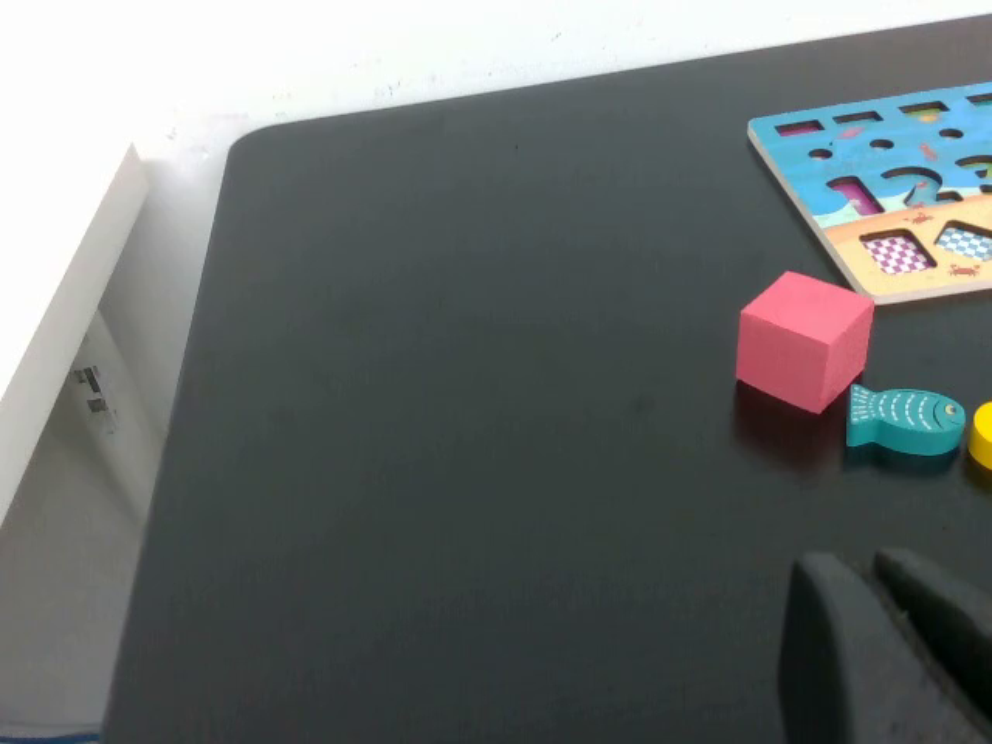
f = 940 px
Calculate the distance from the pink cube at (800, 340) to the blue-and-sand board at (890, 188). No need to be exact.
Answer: 16cm
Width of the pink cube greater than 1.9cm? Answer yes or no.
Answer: yes
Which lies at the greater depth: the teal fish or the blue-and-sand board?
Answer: the blue-and-sand board
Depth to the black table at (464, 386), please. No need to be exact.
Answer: 35cm
